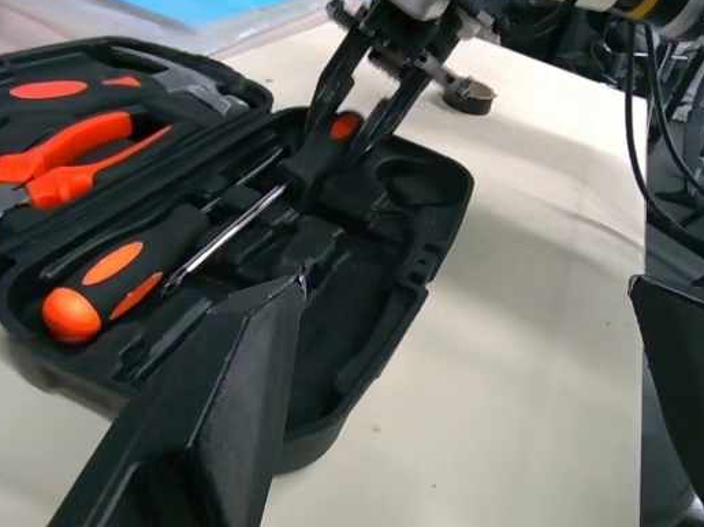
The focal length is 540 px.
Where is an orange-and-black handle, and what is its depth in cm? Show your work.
Position in the image: (116, 279)
Edge pixels: (49, 330), (204, 215)
Apparent size = √((204 − 49)² + (330 − 215)²) = 193 px
Real size ≈ 8.1 cm
Distance from the camera = focal length × real size ÷ apparent size = 540 × 8.1 ÷ 193 = 22.7 cm
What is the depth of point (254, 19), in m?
0.533
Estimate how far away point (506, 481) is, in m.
0.219
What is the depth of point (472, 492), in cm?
21.1
